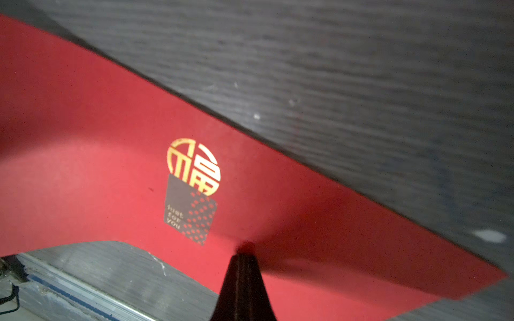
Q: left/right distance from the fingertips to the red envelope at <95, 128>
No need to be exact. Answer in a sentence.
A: The lateral move that lines the hand up with the red envelope at <95, 128> is 6 centimeters to the left.
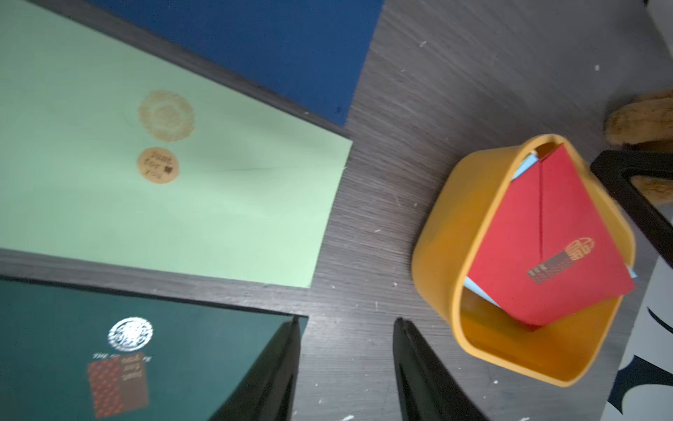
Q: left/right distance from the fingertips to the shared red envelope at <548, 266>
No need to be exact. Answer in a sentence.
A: The lateral move that lines the hand up with the shared red envelope at <548, 266> is 18 centimeters to the right.
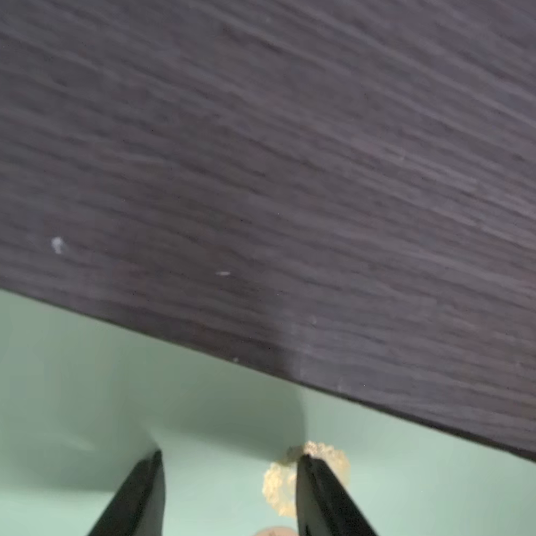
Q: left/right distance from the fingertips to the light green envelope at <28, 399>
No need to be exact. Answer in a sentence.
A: The lateral move that lines the hand up with the light green envelope at <28, 399> is 5 centimeters to the left.
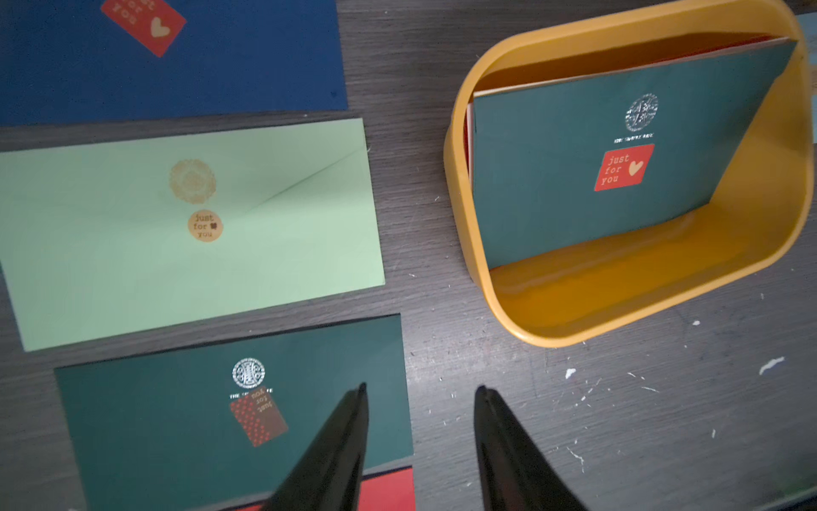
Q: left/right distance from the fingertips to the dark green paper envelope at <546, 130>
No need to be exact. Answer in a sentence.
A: The lateral move that lines the hand up with the dark green paper envelope at <546, 130> is 7 centimeters to the right.
